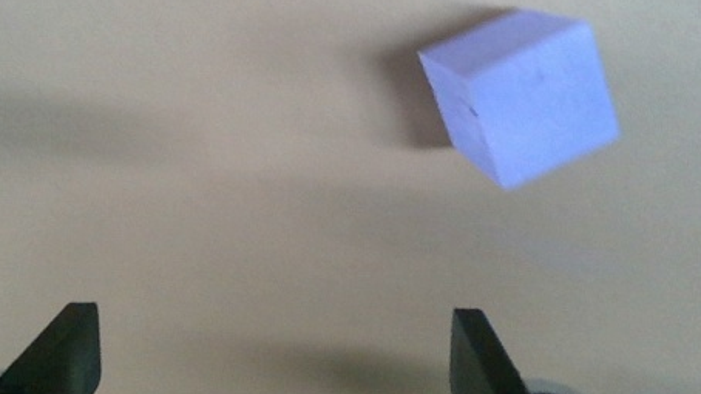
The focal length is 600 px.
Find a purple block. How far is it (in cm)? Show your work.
Pixel: (519, 88)
Endpoints: (447, 125), (601, 66)
Size in the image = sqrt((601 - 447)^2 + (125 - 66)^2) = 165 px
Physical size ≈ 7.8 cm
Depth = focal length * physical size / size in the image = 600 * 7.8 / 165 = 28.4 cm
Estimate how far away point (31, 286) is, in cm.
31.4
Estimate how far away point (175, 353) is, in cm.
33.7
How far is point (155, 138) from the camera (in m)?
0.302
